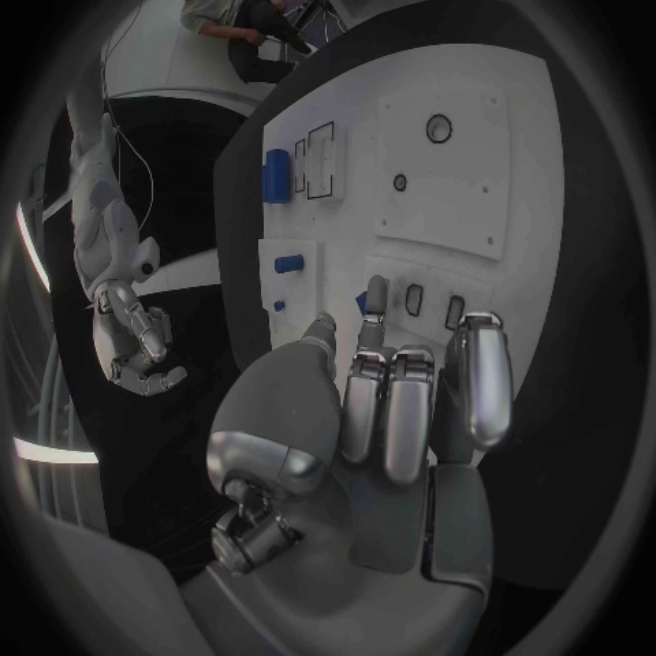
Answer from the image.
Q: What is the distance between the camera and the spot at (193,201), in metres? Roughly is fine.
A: 1.01
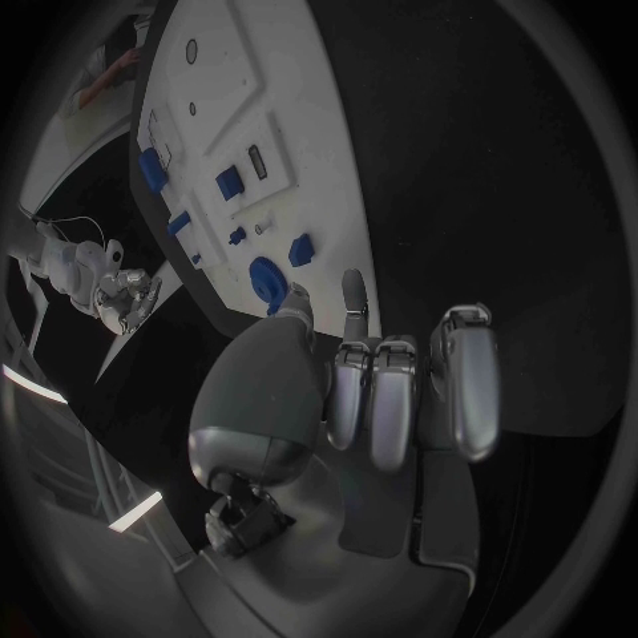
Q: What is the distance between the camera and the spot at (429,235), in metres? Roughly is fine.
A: 0.11
